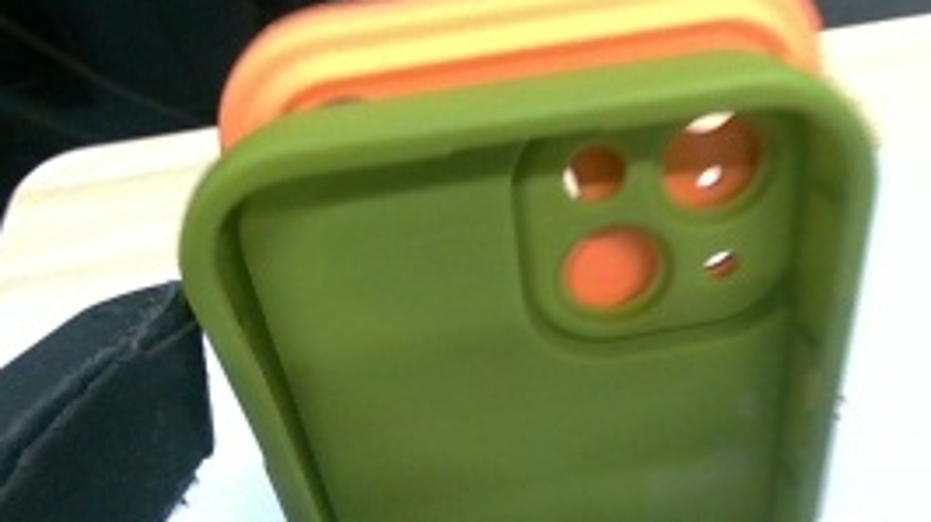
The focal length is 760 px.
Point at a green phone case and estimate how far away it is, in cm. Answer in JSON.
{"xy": [540, 418], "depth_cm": 10.4}
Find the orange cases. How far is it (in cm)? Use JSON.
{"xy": [523, 26], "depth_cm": 8.2}
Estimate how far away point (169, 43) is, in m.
1.10
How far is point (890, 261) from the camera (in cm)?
24.3
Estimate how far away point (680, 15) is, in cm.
8.2
